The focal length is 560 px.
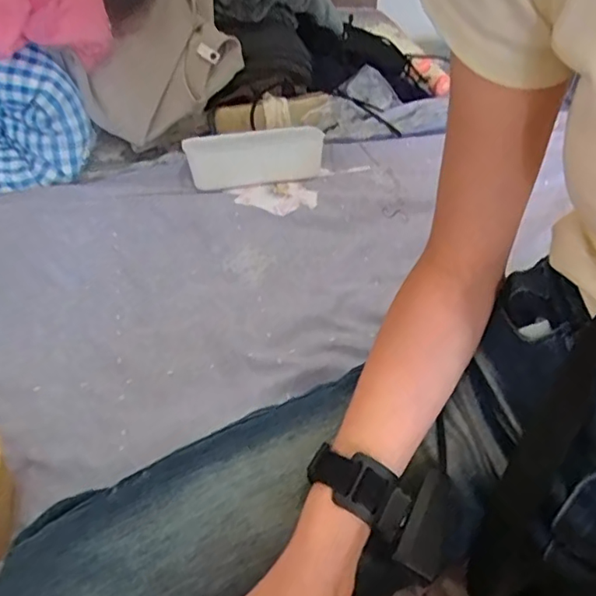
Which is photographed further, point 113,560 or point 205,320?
point 205,320

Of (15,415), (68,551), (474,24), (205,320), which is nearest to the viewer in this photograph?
(474,24)

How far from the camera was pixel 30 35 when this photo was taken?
0.82 meters

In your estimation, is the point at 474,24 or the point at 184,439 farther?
the point at 184,439

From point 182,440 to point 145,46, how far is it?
65.6cm

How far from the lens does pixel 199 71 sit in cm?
92.6

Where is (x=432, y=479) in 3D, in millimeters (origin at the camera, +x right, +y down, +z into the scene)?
(92, 124, 383)

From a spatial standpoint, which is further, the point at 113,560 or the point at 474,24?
the point at 113,560

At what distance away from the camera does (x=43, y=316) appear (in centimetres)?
66.9

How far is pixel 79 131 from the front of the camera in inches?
35.57

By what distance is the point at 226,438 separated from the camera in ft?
1.40

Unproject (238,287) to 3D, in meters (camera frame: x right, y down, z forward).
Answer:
(-0.075, -0.013, 0.705)

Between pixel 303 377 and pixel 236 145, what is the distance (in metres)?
0.43

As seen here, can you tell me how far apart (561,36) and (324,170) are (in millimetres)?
661

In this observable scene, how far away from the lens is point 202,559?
36.8 centimetres

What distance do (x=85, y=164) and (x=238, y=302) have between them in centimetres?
42.3

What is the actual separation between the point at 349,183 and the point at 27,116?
20.14 inches

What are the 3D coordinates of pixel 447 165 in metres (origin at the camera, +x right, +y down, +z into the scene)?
(0.099, -0.088, 0.370)

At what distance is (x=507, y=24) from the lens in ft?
0.87

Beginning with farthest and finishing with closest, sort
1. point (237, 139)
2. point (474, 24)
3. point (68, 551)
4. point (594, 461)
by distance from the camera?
point (237, 139) > point (68, 551) > point (594, 461) > point (474, 24)

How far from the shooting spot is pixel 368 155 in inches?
35.96

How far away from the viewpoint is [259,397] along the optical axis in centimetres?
57.4

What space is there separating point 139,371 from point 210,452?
0.23 metres
